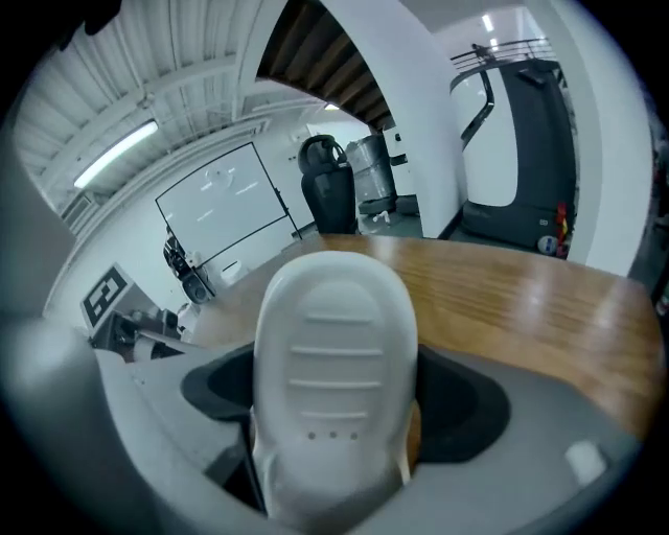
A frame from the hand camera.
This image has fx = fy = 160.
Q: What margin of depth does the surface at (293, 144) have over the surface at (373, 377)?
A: roughly 2.730 m
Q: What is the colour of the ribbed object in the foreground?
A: White
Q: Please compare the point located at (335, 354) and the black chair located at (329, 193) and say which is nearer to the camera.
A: the point located at (335, 354)
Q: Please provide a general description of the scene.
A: A pale, ribbed object is in the foreground, with a wooden tabletop behind it and parts of a grey and black gripper around it. Beyond the table is an indoor workspace with white walls, a whiteboard, a dark chair and various pieces of equipment. A corrugated ceiling with a long light fixture is visible above.
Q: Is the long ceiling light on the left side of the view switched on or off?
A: The ceiling light is switched on.
